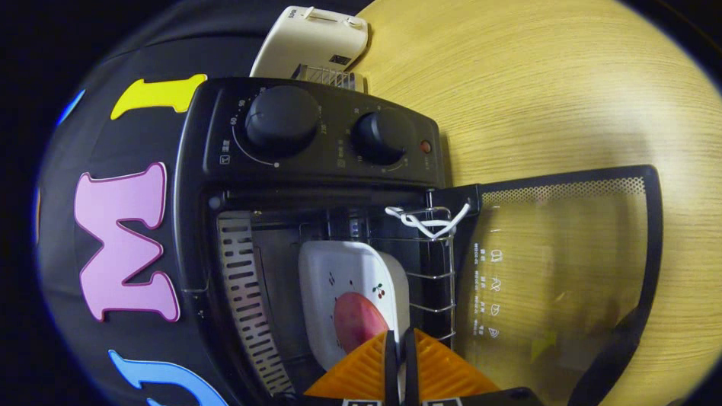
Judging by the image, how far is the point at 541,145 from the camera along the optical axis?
13.8 centimetres

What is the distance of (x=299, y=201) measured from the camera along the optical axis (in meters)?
0.12

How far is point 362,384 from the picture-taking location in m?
0.08

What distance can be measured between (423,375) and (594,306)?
0.13m

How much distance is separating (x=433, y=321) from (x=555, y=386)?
13.0 cm

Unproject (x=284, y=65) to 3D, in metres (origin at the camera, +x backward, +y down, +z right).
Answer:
(-0.318, -0.245, -0.128)

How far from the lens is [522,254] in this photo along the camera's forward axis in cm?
14.7

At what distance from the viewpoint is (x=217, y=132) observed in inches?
3.85

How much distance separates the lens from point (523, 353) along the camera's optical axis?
0.13m

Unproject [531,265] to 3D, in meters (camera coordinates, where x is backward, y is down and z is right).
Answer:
(-0.139, 0.047, 0.118)

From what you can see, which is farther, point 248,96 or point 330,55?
point 330,55

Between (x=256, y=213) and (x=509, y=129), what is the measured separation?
181 mm

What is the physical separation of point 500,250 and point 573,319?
84mm

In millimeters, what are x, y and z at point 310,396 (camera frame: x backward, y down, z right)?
(-60, 74, -22)

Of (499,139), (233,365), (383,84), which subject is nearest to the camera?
(233,365)

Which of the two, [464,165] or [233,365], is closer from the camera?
[233,365]

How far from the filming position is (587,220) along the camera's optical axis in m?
0.11

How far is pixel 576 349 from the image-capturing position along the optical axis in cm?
9.4

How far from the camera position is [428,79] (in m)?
0.23

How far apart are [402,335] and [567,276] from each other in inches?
4.68

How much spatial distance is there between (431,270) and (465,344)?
0.330 feet

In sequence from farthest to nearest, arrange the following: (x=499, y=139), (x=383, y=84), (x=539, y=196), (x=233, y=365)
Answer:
1. (x=383, y=84)
2. (x=499, y=139)
3. (x=539, y=196)
4. (x=233, y=365)
